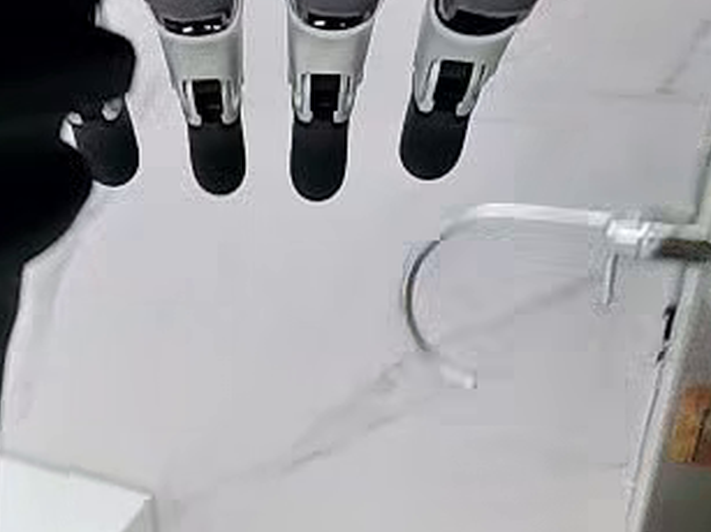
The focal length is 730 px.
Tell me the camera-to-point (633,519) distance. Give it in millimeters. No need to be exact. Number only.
964

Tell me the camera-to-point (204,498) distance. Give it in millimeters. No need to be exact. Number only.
1210

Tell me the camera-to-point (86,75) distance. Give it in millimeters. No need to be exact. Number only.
63

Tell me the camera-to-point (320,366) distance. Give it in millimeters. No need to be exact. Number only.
1051

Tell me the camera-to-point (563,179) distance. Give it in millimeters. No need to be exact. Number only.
883

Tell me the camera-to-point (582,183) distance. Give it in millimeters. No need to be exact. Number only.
879

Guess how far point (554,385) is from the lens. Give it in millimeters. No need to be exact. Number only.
978

